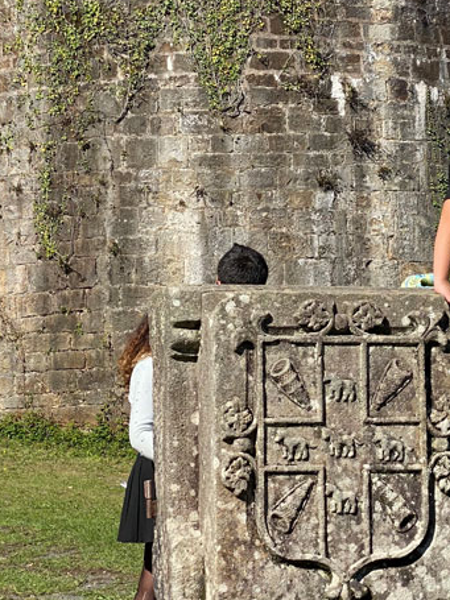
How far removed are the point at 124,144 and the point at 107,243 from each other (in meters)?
1.18

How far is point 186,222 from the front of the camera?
1836cm

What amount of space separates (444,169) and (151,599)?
13.3 meters

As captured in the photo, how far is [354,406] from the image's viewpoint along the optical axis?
202 inches

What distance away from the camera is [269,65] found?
723 inches

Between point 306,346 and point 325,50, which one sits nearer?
point 306,346

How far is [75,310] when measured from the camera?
18779 millimetres

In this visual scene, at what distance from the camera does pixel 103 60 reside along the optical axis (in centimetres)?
1873

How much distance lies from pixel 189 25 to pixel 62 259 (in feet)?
10.3

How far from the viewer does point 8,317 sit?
760 inches

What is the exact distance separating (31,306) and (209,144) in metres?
2.94

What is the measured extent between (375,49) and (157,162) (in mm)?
2920

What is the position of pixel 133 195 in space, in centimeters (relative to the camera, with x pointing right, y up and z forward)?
(-107, 122, 1855)

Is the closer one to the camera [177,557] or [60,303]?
[177,557]

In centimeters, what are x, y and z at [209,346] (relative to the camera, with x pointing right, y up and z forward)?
(-5, -15, 509)

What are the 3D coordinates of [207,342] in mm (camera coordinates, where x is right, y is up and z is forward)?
(-55, -135, 5116)

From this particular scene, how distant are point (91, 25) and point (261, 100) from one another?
229 cm

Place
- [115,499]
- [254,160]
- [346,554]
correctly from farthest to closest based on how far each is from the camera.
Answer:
1. [254,160]
2. [115,499]
3. [346,554]

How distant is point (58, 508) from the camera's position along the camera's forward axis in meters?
13.4

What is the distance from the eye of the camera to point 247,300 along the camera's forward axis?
508cm

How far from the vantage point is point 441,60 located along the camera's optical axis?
62.2 ft

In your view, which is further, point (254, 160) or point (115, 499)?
point (254, 160)

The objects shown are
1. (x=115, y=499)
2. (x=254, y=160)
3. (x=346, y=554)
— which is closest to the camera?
(x=346, y=554)
